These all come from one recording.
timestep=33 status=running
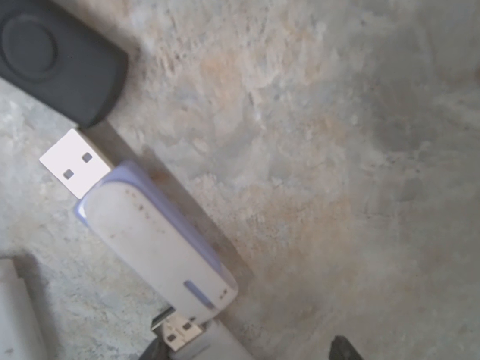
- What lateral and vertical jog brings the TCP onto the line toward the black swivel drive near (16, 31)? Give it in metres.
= left 0.050 and up 0.087
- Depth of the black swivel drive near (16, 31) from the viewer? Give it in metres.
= 0.062
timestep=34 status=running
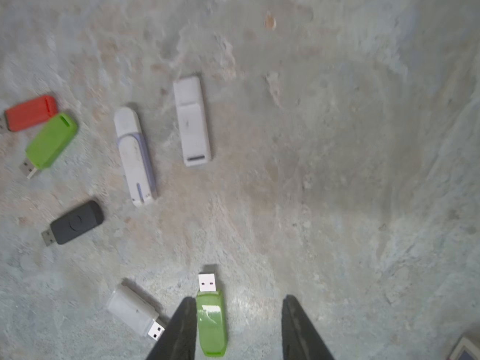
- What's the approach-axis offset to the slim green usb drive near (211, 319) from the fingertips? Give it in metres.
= 0.051
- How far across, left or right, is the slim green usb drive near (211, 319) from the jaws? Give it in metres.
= left 0.021
